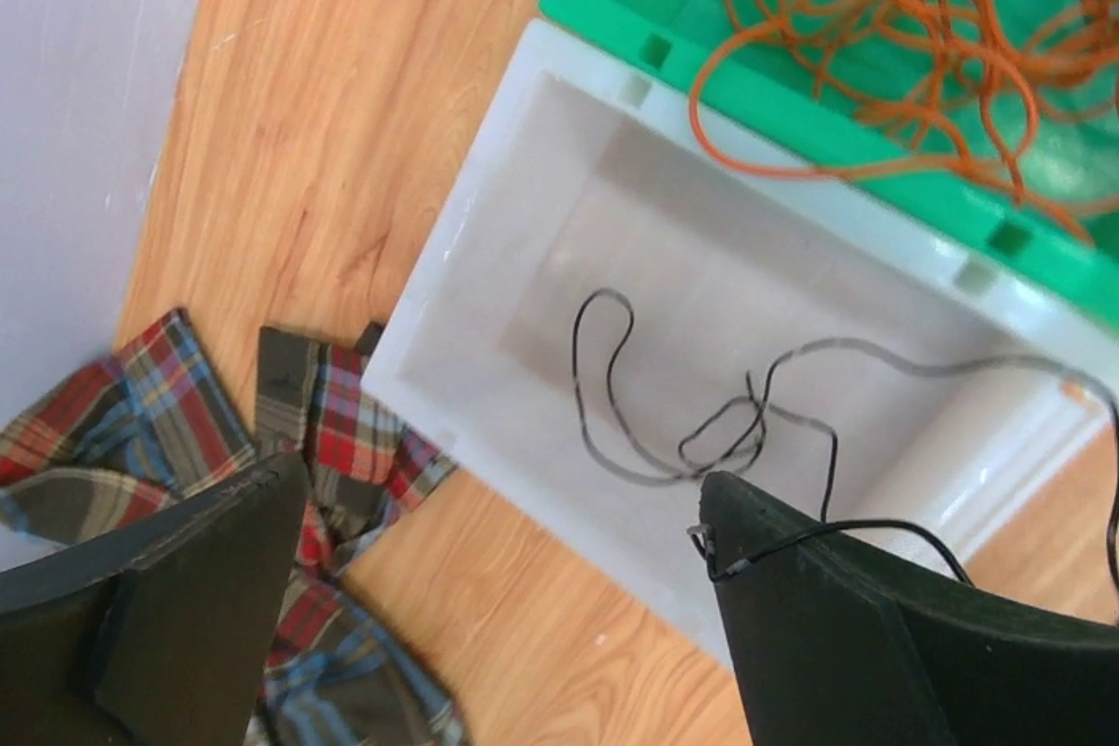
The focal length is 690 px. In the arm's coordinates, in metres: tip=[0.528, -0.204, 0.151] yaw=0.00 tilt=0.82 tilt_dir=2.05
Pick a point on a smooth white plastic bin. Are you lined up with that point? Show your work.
Smooth white plastic bin: pixel (756, 266)
Where the gripper would land if it went straight down: (653, 392)
Offset right in the image: about 0.034 m
Offset up in the image: about 0.047 m
Image right, in the arm's axes = (cos(yaw), sin(yaw)) = (cos(0.00), sin(0.00)) = (1.000, 0.000)
Image up, in the arm's axes = (-sin(yaw), cos(yaw)) = (0.000, 1.000)
Move = offset right * image right + offset up * image up = 0.034 * (1.000, 0.000) + 0.047 * (0.000, 1.000) = (0.034, 0.047) m
Target = tip + move = (0.528, -0.204) + (0.034, 0.047) = (0.562, -0.157) m
Distance to move = sqrt(0.034^2 + 0.047^2) = 0.058 m
Lined up (within 0.02 m)? 0.058 >= 0.02, so no
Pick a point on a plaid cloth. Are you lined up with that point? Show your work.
Plaid cloth: pixel (128, 438)
Where the gripper would land if it went straight down: (653, 392)
Offset right in the image: about -0.278 m
Offset up in the image: about -0.047 m
Image right, in the arm's axes = (cos(yaw), sin(yaw)) = (cos(0.00), sin(0.00)) = (1.000, 0.000)
Image up, in the arm's axes = (-sin(yaw), cos(yaw)) = (0.000, 1.000)
Move = offset right * image right + offset up * image up = -0.278 * (1.000, 0.000) + (-0.047) * (0.000, 1.000) = (-0.278, -0.047) m
Target = tip + move = (0.528, -0.204) + (-0.278, -0.047) = (0.250, -0.251) m
Distance to move = sqrt((-0.278)^2 + (-0.047)^2) = 0.282 m
Lined up (within 0.02 m)? 0.282 >= 0.02, so no
